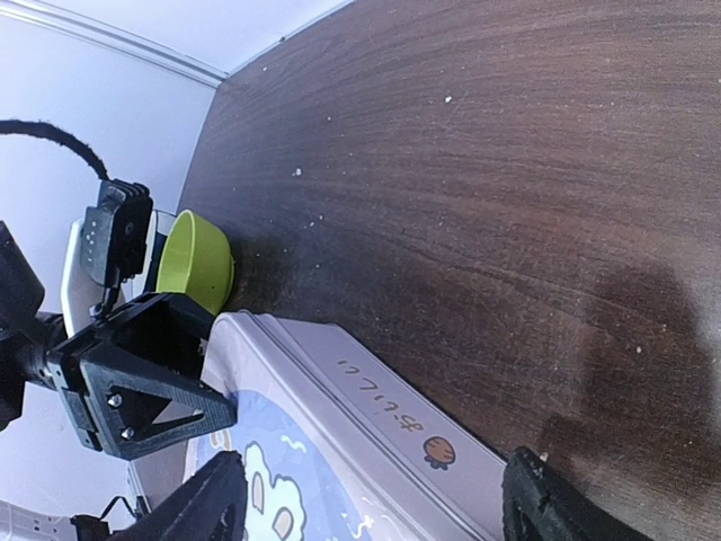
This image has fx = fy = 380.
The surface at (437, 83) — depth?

7.8 in.

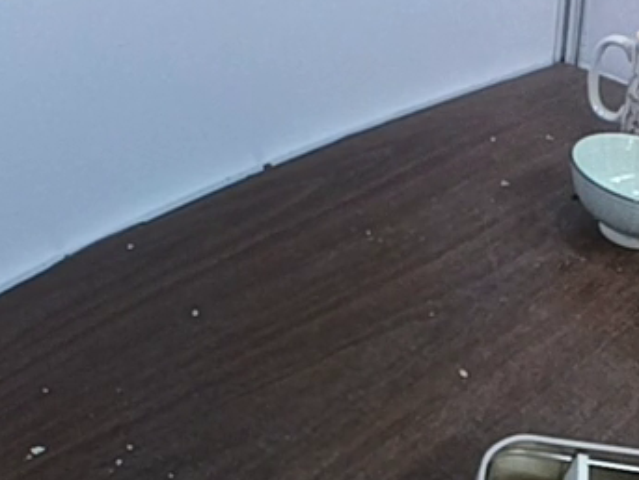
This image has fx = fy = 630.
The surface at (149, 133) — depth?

20.4 in.

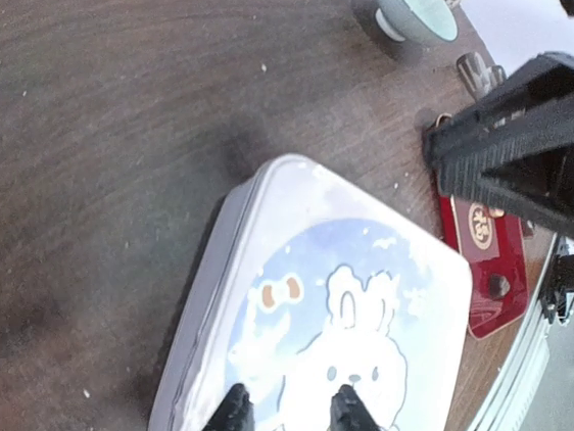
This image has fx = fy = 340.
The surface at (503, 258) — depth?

14.6 in.

